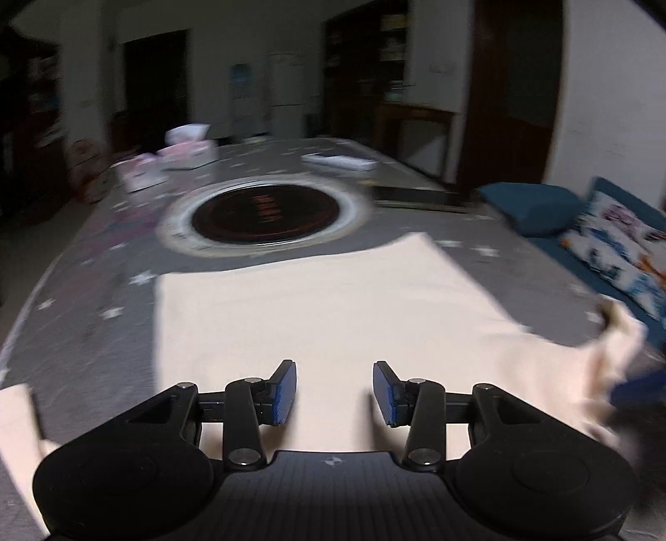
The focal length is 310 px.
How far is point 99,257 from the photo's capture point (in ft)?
1.068

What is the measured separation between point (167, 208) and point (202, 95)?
450.9 centimetres

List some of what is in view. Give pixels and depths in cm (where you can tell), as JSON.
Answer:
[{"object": "grey star-patterned table", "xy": [83, 333], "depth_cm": 21.7}, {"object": "patterned cushion", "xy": [616, 245]}, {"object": "sleeve", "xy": [616, 345]}, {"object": "pale cream garment", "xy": [325, 300], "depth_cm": 26.2}, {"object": "round dark cooktop", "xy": [266, 214], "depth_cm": 43.2}]

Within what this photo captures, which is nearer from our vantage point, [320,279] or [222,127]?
[320,279]

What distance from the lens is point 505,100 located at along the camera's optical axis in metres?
1.776

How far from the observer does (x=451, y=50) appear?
185.1 centimetres

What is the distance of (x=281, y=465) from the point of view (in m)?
0.058

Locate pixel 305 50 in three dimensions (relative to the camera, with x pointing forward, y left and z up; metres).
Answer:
(3.669, 0.457, 3.717)

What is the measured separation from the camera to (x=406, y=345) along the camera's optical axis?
0.740 feet

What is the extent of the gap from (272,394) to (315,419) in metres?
0.080

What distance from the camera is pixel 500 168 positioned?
2.011 m

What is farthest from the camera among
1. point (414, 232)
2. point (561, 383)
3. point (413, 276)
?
point (414, 232)

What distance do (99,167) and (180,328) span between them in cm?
386.1

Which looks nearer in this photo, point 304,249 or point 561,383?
point 561,383

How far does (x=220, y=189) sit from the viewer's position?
20.47 inches

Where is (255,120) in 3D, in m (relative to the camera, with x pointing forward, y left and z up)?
(4.097, 1.218, 2.635)

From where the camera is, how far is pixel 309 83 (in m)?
3.996

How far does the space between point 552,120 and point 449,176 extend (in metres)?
1.125
